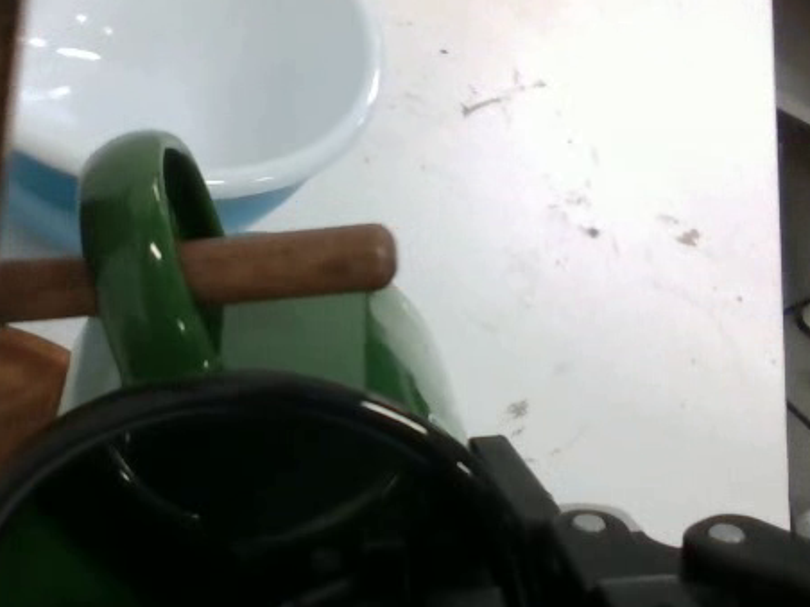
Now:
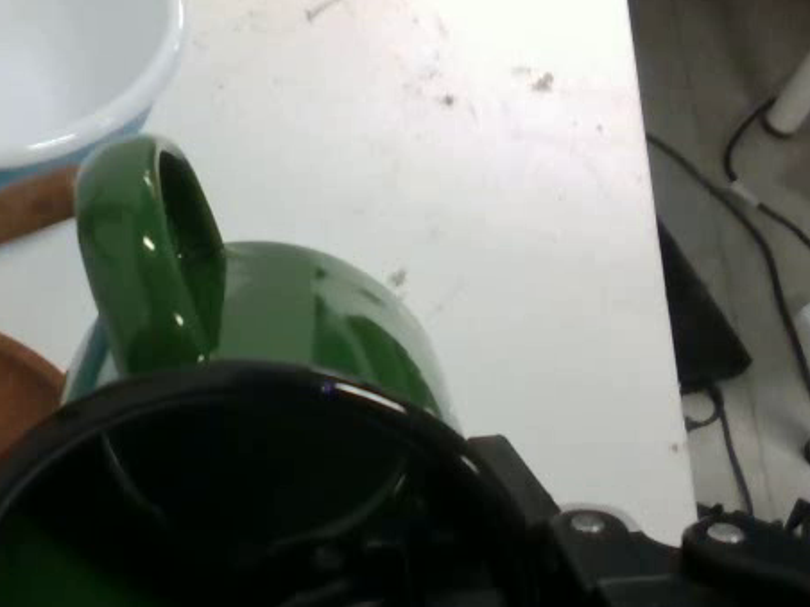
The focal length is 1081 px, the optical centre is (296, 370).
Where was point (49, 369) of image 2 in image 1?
hidden
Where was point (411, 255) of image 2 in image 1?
[535, 387]
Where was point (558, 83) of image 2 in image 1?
[702, 241]
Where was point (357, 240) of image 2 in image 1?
[483, 358]
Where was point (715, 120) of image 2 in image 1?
hidden
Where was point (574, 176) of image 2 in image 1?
[710, 342]
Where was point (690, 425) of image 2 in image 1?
hidden
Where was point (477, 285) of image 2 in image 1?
[600, 436]
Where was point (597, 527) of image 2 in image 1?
on the gripper
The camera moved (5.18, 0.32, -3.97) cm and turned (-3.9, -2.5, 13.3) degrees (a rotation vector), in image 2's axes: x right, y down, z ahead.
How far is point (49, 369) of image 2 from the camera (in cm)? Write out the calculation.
In image 1: hidden, so can't triangulate
Depth by eye ≈ 33.6 cm
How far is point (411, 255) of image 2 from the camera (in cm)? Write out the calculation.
In image 1: (535, 387)
Lens distortion: small
With the camera's turn undone = (535, 387) rotated by (3.9, 2.5, -13.3) degrees = (574, 252)
Disparity in x = 574 - 411 = 163 px
Pixels from centre = 574 - 296 = 278 px
Depth = (focal length * move right - pixels from centre * move ahead) / disparity = (1081 * 5.18 - 278 * (-3.97)) / 163 = (5599.58 - (-1103.66)) / 163 = 6703.24 / 163 = 41.1 cm
